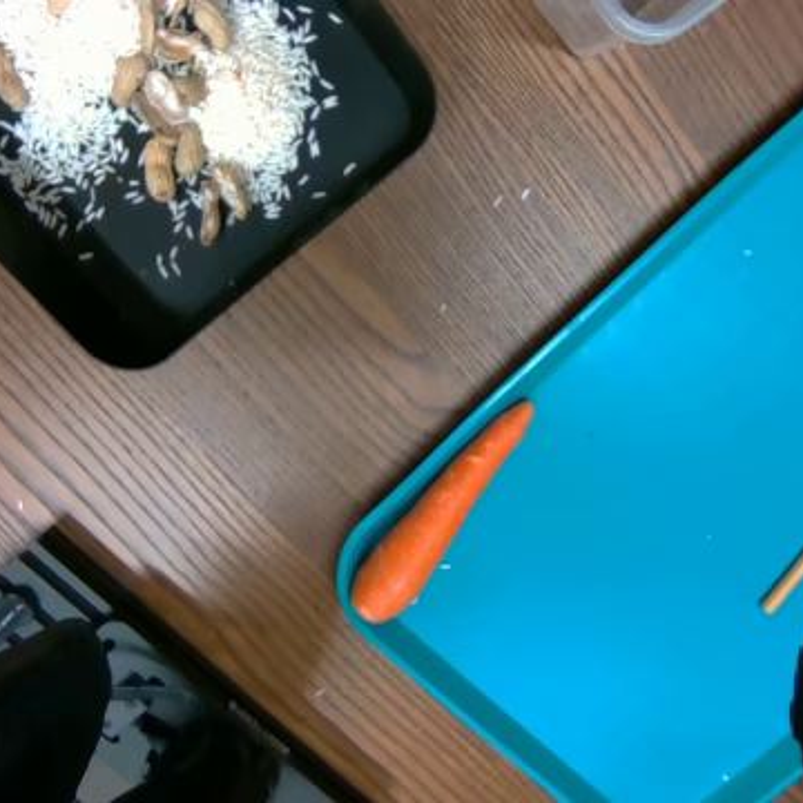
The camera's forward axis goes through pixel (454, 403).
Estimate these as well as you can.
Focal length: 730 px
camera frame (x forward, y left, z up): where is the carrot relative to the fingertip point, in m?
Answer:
[0.263, 0.025, -0.044]
